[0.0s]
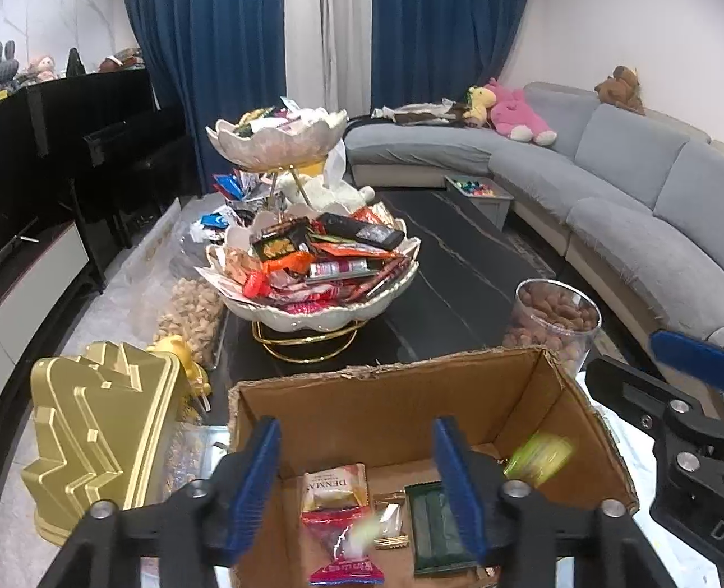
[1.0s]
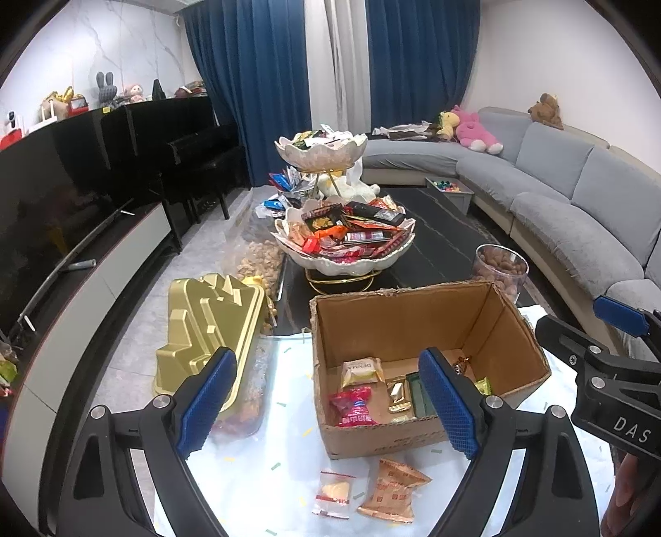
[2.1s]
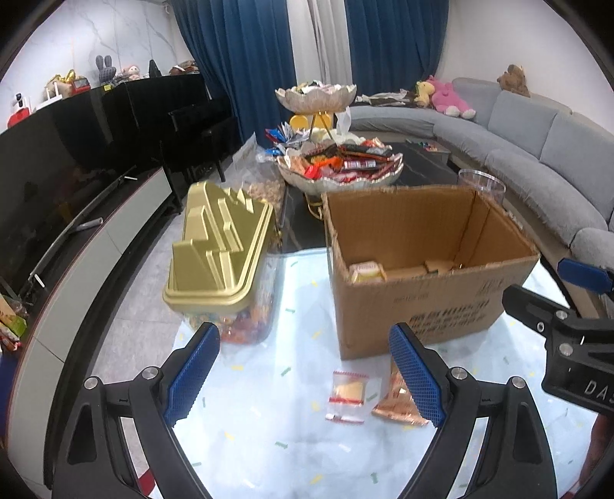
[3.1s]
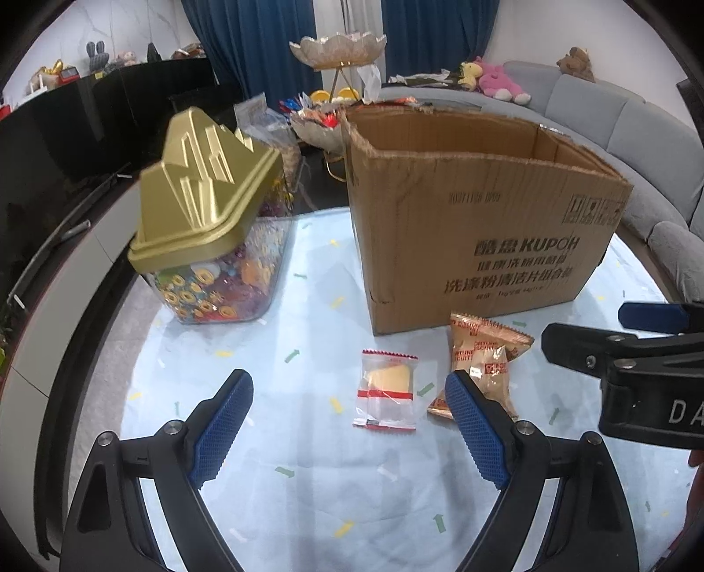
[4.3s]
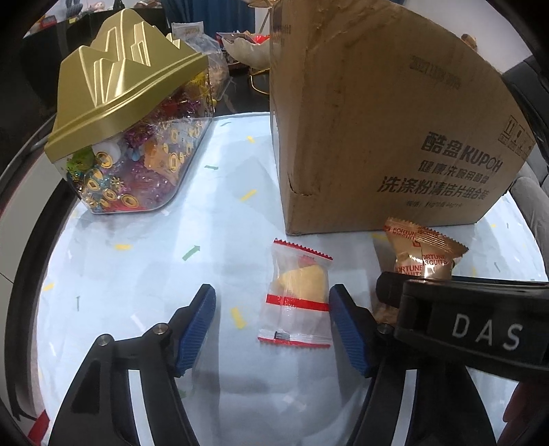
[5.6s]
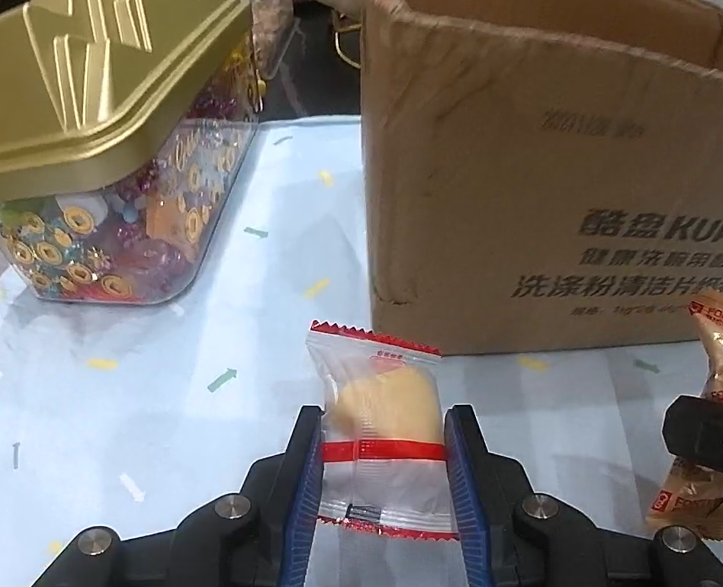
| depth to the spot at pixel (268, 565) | 3 inches |
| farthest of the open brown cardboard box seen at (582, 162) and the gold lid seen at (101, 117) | The gold lid |
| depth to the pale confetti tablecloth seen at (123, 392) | 8 inches |
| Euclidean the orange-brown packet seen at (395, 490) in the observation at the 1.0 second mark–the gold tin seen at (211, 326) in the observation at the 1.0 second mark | 11 inches |
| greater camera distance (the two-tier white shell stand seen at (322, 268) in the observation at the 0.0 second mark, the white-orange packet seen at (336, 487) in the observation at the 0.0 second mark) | The two-tier white shell stand |
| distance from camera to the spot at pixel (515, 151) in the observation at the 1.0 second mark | 57 inches |
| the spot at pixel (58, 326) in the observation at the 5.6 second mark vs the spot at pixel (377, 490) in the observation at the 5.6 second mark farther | The spot at pixel (58, 326) in the observation at the 5.6 second mark |
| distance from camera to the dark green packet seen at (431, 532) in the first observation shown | 9 inches |
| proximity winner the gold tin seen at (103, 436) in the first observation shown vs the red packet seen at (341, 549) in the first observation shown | The gold tin |
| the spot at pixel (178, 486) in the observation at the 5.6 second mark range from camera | 7 inches |
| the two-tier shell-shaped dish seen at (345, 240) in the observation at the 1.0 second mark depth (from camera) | 18 inches |
